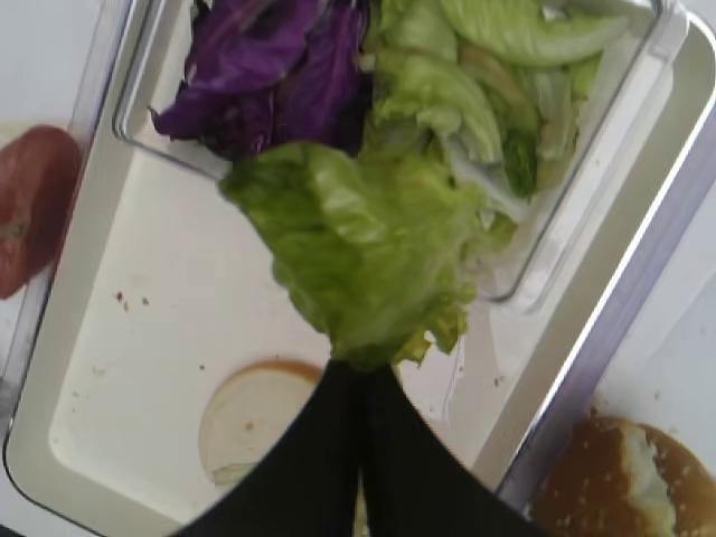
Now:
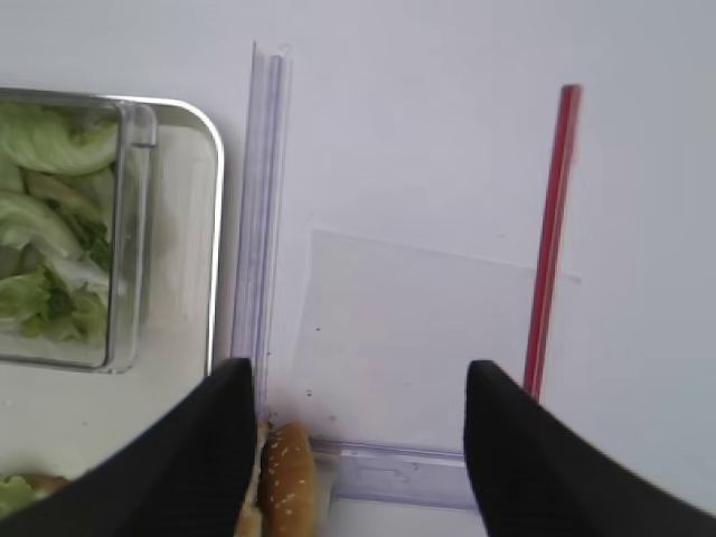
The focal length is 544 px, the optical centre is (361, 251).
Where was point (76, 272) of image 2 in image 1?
[478, 181]
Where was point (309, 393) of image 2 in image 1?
[656, 394]
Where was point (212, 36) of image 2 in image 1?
out of view
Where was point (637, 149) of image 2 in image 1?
out of view
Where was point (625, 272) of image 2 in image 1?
out of view
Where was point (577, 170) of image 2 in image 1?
out of view
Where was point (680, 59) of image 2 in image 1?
out of view
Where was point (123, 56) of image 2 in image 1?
out of view
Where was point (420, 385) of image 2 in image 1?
out of view
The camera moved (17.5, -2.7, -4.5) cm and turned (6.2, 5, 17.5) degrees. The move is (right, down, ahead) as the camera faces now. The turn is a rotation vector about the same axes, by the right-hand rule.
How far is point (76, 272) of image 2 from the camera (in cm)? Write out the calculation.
Match in image 1: (478, 181)
Lens distortion: small
Corrected for the turn = (478, 181) rotated by (-6.2, -5, -17.5) degrees = (412, 216)
Parallax in x = 412 - 76 = 336 px
Pixels from centre = 412 - 361 = 51 px
Depth = (focal length × move right - pixels from centre × move ahead) / parallax = (544 × 17.5 - 51 × (-4.5)) / 336 = (9520 - (-229.5)) / 336 = 9749.5 / 336 = 29.0 cm
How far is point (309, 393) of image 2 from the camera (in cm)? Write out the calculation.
Match in image 1: (656, 394)
Lens distortion: small
Corrected for the turn = (656, 394) rotated by (-6.2, -5, -17.5) degrees = (641, 362)
Parallax in x = 641 - 309 = 332 px
Pixels from centre = 641 - 361 = 280 px
Depth = (focal length × move right - pixels from centre × move ahead) / parallax = (544 × 17.5 - 280 × (-4.5)) / 332 = (9520 - (-1260)) / 332 = 10780 / 332 = 32.5 cm
